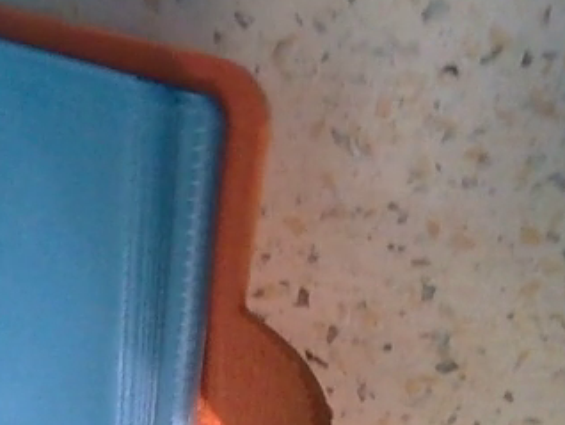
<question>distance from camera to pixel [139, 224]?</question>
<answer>10.2 centimetres.</answer>
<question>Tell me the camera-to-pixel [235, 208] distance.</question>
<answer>I'd estimate 10.7 centimetres.</answer>
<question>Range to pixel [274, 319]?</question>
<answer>The depth is 11.1 centimetres.</answer>
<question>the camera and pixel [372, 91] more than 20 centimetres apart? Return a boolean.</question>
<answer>False</answer>
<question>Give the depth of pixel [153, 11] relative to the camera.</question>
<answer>11.1 centimetres, roughly.</answer>
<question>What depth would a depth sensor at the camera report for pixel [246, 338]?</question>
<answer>About 10.7 centimetres from the camera.</answer>
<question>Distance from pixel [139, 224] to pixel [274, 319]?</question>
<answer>~2.6 centimetres</answer>
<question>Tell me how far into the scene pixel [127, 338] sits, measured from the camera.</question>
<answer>10.6 centimetres, roughly.</answer>
